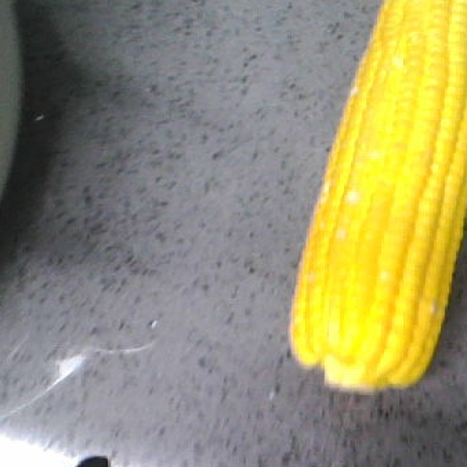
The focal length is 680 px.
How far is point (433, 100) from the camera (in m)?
0.224
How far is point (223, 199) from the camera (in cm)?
26.6
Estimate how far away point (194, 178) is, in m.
0.267
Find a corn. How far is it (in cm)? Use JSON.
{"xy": [387, 230], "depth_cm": 21.6}
